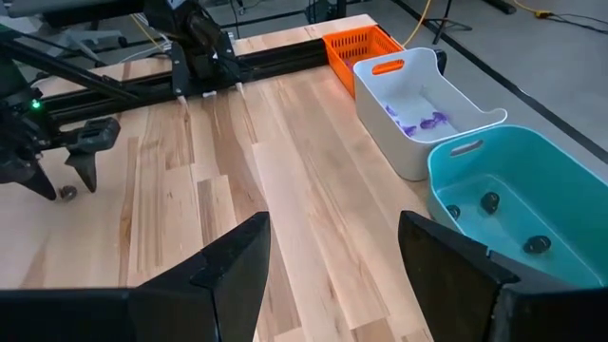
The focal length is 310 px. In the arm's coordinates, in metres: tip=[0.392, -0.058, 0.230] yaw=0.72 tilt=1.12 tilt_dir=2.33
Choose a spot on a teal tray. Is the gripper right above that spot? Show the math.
Teal tray: at (570, 190)
Spot straight below the gripper: below the picture
Offset right in the picture ≈ 0.259 m
Offset up in the picture ≈ 0.149 m
Picture right, in the arm's axes = (cos(yaw), sin(yaw)) = (cos(0.72), sin(0.72)) = (0.752, 0.659)
Picture up, in the arm's axes = (-sin(yaw), cos(yaw)) = (-0.659, 0.752)
Move = offset right · picture right + offset up · picture up = 0.259 · (0.752, 0.659) + 0.149 · (-0.659, 0.752) = (0.097, 0.283) m
Target = tip + move = (0.392, -0.058) + (0.097, 0.283) = (0.489, 0.225) m
Distance to move = √(0.097² + 0.283²) = 0.299 m
Lined up (within 0.02 m)? 0.299 ≥ 0.02, so no
